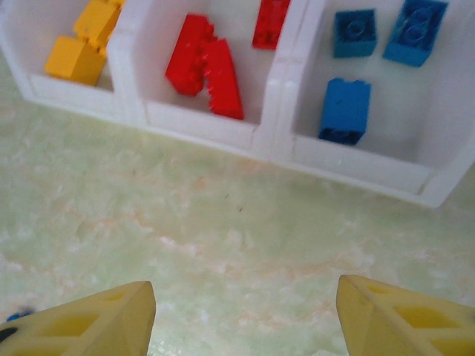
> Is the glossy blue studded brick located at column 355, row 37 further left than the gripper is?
nope
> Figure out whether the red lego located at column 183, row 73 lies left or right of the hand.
Easy: left.
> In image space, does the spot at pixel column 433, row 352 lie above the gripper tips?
Nope.
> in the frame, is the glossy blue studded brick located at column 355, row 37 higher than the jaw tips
Yep.
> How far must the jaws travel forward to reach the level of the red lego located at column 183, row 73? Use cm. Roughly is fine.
Roughly 19 centimeters.
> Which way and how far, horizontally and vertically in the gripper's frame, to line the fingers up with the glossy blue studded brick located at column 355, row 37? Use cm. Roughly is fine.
It's 9 centimeters right and 8 centimeters up.
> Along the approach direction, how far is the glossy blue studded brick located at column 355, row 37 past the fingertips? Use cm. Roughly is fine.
I'd say 19 centimeters.
